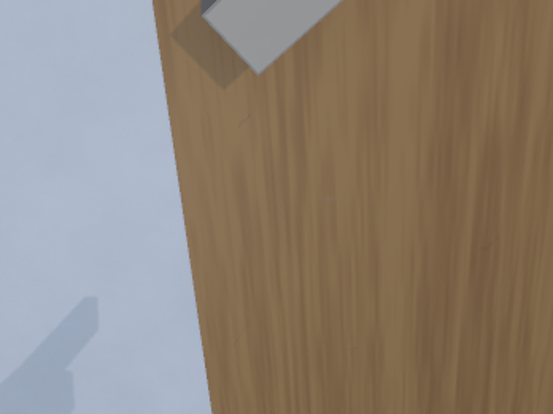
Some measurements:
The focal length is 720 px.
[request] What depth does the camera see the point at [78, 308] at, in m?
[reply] 0.404 m
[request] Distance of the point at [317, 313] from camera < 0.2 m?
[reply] no
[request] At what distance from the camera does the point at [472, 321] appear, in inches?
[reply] 17.1 in
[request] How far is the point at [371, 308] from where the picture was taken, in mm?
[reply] 423 mm
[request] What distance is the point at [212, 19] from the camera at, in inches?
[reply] 11.9 in
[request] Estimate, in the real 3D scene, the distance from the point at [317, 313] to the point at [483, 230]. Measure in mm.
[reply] 104 mm
